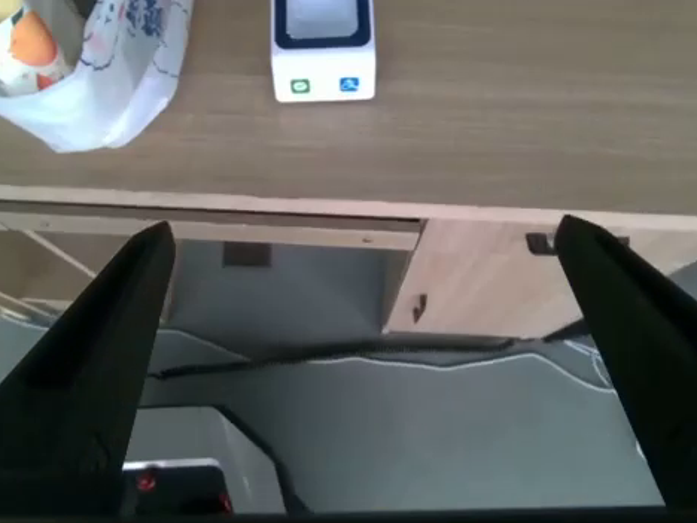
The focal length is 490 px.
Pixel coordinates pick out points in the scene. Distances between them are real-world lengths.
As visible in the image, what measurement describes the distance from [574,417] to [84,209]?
3.355ft

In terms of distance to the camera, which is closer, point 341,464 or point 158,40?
point 158,40

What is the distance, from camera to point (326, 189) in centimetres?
43.3

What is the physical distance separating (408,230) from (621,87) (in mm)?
246

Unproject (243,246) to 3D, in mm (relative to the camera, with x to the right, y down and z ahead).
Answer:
(-255, -36, 1166)

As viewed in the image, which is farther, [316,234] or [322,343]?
[322,343]

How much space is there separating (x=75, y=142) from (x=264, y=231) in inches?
8.00

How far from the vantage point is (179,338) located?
1084mm

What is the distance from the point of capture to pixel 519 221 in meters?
0.458

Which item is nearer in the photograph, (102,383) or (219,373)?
(102,383)

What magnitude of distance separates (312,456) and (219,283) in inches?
17.16

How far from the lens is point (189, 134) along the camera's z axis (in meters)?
0.447

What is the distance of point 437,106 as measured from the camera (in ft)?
1.535

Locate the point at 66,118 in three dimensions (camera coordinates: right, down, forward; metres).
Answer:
(-0.226, -0.115, 0.378)

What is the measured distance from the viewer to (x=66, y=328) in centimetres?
8.4

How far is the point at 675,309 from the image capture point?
3.70 inches

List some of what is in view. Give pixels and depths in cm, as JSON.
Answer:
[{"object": "bag", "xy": [96, 93], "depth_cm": 36.8}]

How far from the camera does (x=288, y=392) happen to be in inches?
41.54
